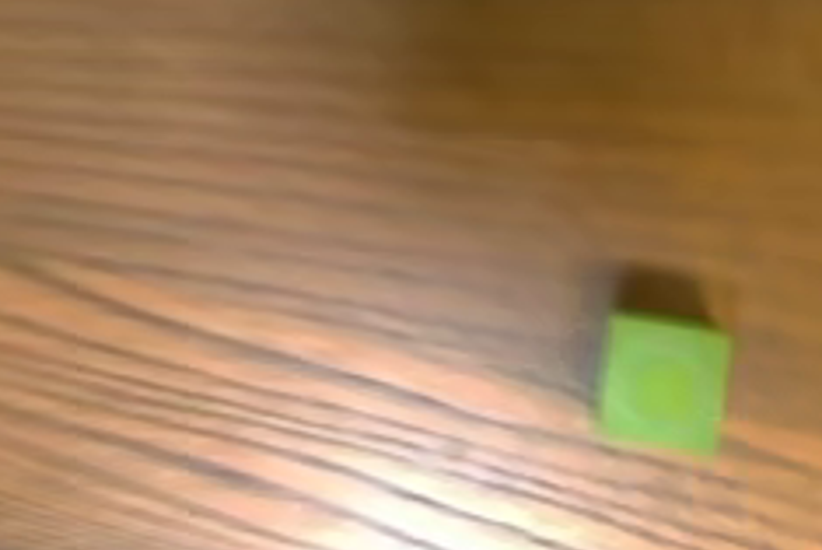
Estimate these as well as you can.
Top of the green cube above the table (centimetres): 2.5
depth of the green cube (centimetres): 26.0
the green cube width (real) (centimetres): 2.8
